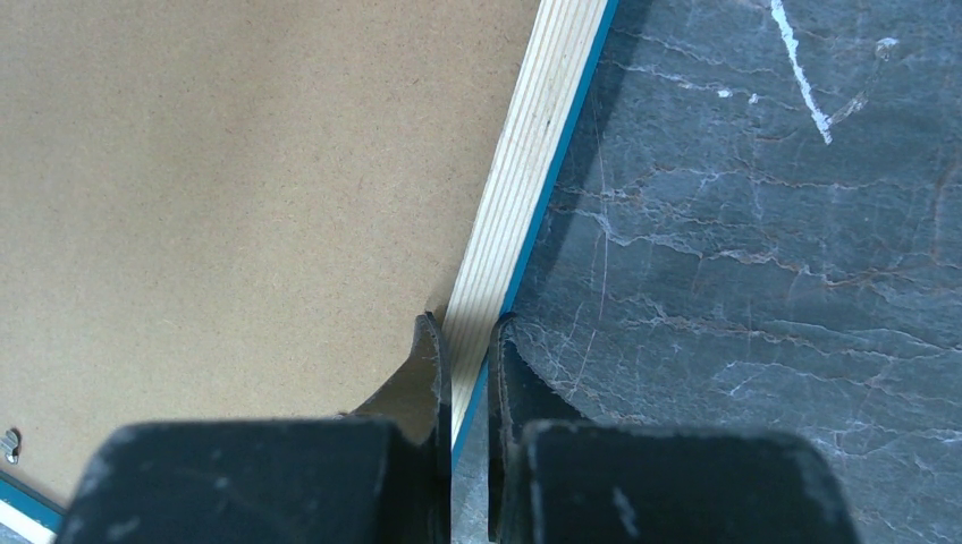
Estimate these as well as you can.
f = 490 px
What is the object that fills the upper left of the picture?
It is a flat, plain brown board resembling the backing of a frame.

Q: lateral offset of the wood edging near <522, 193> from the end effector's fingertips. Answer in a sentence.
The lateral move that lines the hand up with the wood edging near <522, 193> is 1.3 centimetres to the right.

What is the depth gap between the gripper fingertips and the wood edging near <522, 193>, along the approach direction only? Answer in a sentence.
The fingertips would come level with the wood edging near <522, 193> after a forward move of 1.5 centimetres.

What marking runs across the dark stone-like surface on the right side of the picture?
Pale, irregular veins

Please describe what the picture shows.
The two dark jaws of a gripper are positioned on either side of a pale, grooved strip with a blue side, which borders a brown board lying on a dark, veined stone-like surface.

